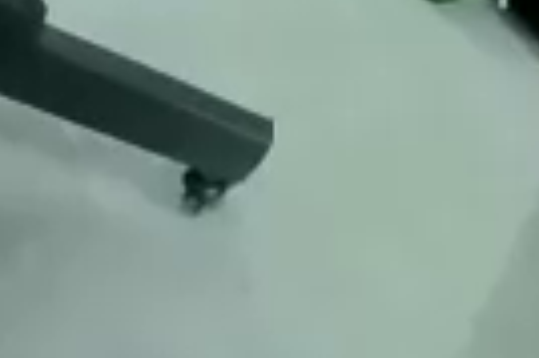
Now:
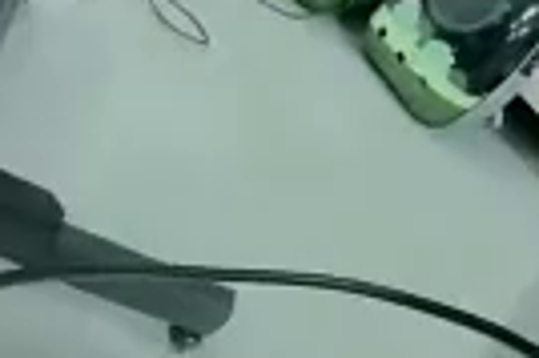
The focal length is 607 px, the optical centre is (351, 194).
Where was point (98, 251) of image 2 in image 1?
[91, 60]
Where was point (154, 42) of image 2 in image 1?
out of view
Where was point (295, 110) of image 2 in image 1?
out of view
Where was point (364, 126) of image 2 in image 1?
out of view
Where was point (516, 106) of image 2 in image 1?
out of view
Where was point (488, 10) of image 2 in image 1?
out of view
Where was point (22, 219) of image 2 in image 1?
out of view
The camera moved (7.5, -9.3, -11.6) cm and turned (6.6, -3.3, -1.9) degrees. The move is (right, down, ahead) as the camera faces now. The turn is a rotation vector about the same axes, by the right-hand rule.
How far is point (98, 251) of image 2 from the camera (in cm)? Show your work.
Match in image 1: (91, 60)
Lens distortion: too large to triangulate
Estimated depth ≈ 48.6 cm
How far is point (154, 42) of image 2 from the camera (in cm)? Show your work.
Match in image 1: out of view, so can't triangulate
Estimated depth ≈ 92.8 cm
